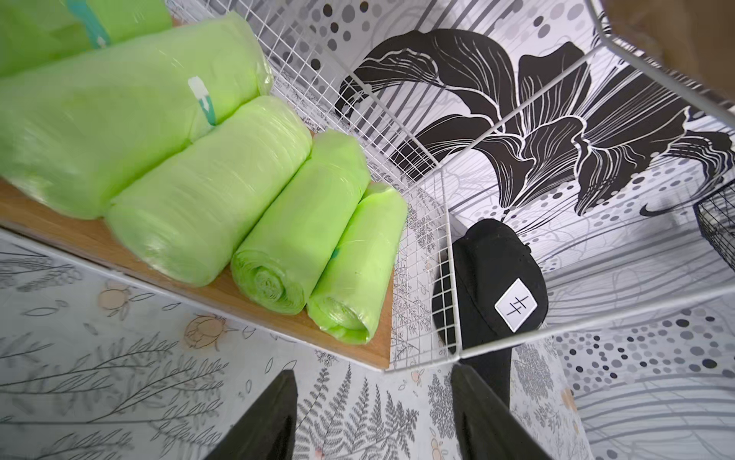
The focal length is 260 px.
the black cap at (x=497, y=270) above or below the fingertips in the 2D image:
above
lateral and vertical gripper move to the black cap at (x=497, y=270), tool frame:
6.4 inches to the right and 4.2 inches down
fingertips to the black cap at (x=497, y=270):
11.4 inches
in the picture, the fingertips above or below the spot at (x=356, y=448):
above
